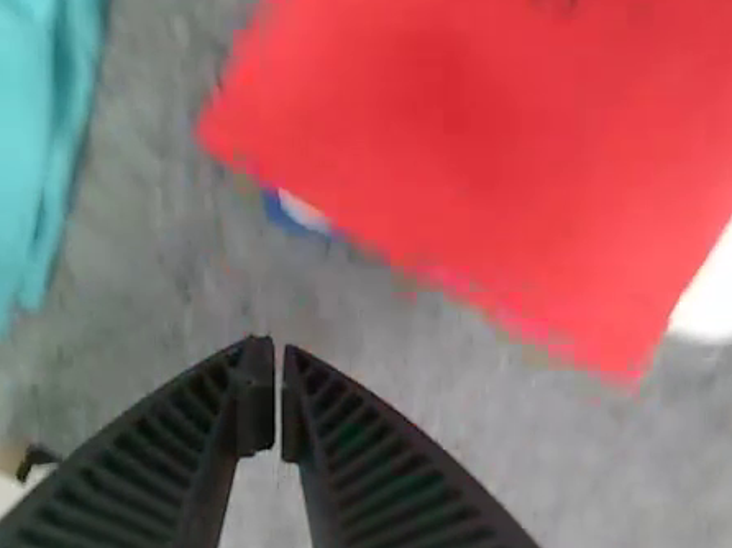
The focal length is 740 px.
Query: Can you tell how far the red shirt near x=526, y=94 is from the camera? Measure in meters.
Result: Looks like 0.182 m.
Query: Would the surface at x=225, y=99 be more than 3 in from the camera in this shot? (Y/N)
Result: Y
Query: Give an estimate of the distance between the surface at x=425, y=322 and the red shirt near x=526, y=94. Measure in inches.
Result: Close to 4.1 in.
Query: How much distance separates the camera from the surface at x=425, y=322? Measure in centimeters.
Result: Depth: 26.4 cm.
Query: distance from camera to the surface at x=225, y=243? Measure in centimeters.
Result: Roughly 24.3 cm from the viewpoint.
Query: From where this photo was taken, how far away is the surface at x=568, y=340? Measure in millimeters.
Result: It's roughly 200 mm from the lens.
